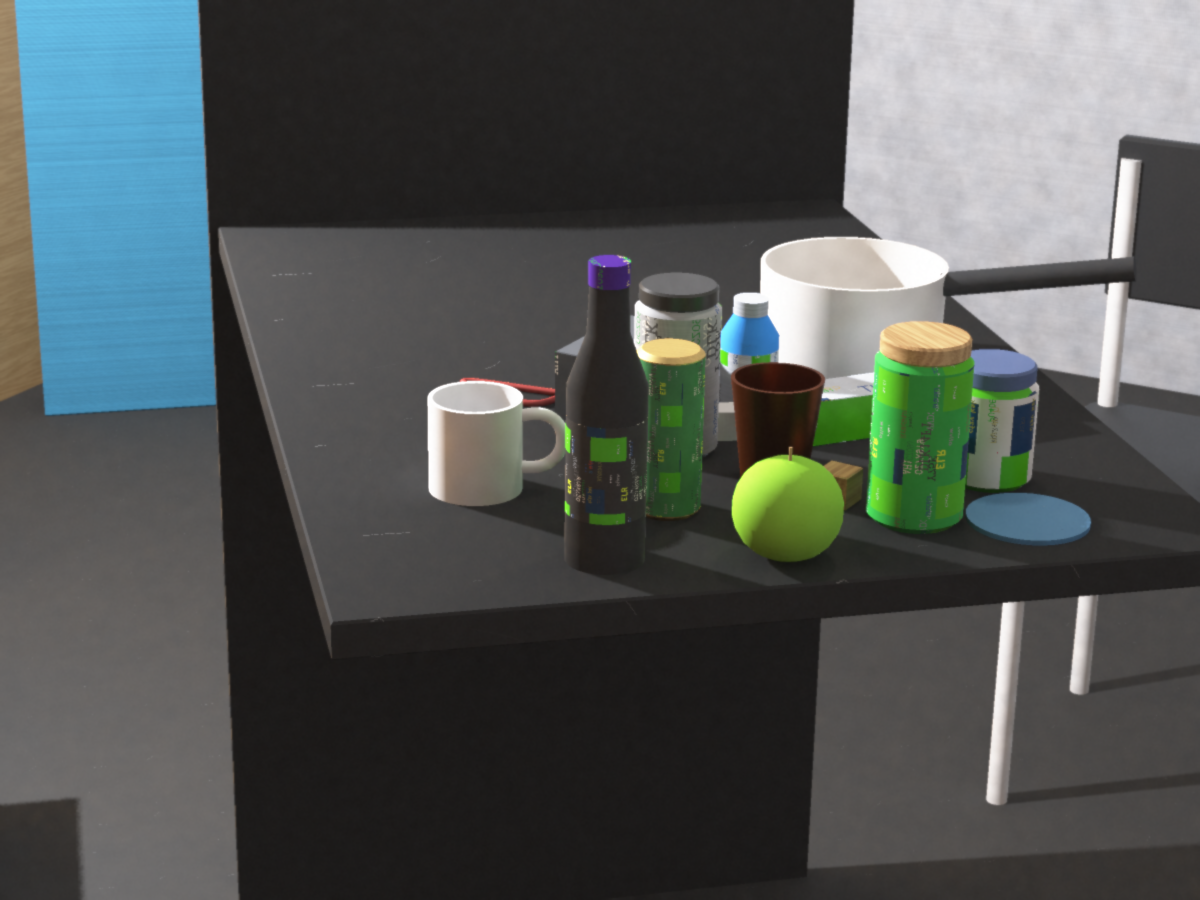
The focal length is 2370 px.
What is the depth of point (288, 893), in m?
2.90
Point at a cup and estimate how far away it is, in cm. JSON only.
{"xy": [775, 410], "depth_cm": 186.0}
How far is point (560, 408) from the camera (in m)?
2.01
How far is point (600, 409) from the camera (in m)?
1.70
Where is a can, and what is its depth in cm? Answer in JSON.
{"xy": [674, 427], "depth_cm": 180.7}
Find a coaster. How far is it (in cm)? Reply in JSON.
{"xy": [1028, 519], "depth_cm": 184.3}
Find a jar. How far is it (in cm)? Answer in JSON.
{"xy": [1001, 421], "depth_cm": 187.6}
